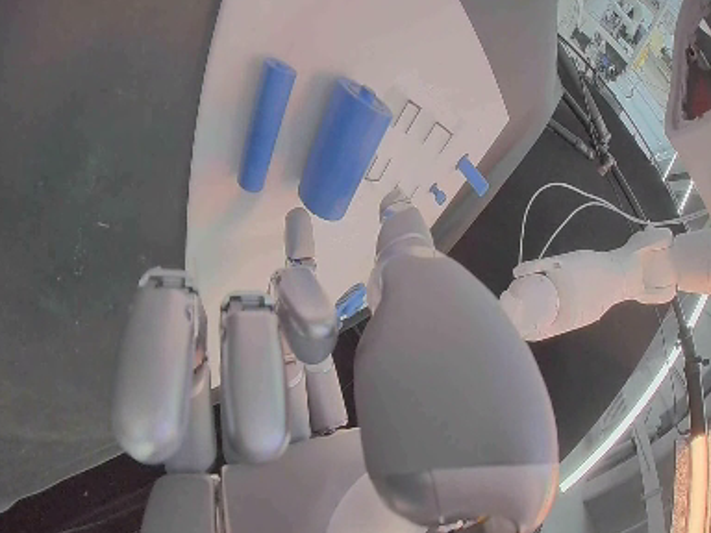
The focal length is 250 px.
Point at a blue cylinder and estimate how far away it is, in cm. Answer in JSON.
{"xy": [354, 124], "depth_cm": 11.2}
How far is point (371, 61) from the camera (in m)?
0.117
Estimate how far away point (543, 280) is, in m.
0.351
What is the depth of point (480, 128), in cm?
26.1
